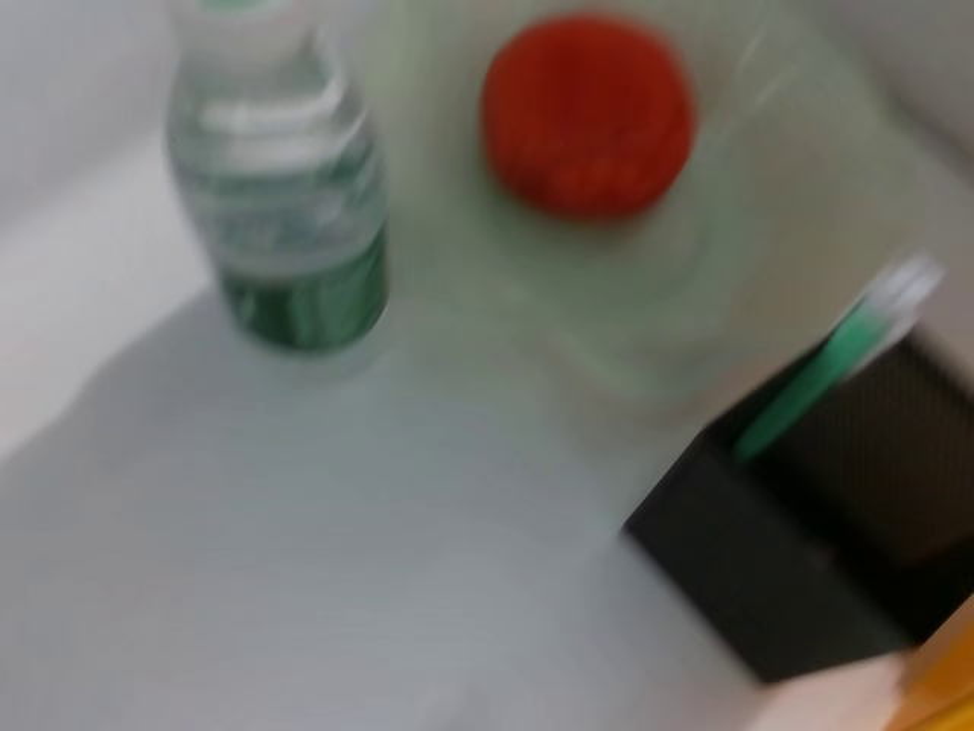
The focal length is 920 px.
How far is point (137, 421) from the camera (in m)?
0.333
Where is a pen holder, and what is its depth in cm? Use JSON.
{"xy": [824, 552], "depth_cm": 22.6}
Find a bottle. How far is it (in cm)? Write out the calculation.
Position in the image: (276, 163)
Opposite edges: (176, 178), (381, 174)
Apparent size = √((381 - 176)² + (178 - 174)²) = 205 px
Real size ≈ 5.6 cm
Distance from the camera = focal length · real size / apparent size = 920 · 5.6 / 205 = 25.1 cm
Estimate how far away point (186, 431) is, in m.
0.333
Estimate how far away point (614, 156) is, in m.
0.344
